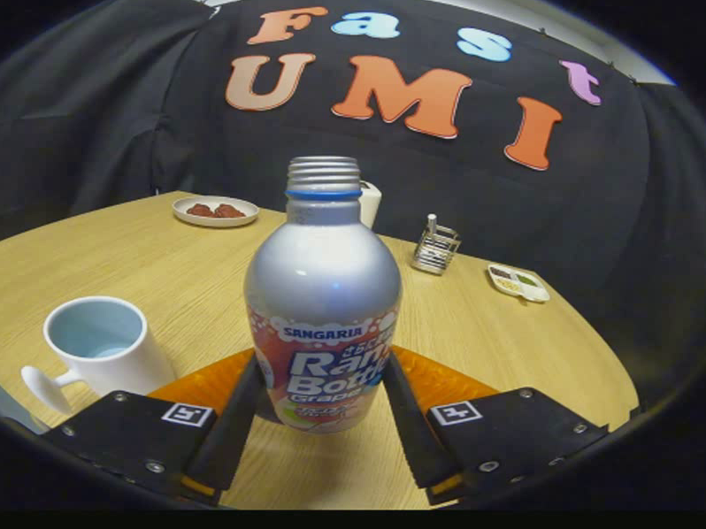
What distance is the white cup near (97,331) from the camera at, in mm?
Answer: 177 mm.
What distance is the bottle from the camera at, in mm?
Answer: 97 mm.
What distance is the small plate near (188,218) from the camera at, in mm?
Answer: 657 mm.
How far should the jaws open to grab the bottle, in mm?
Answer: 61 mm.
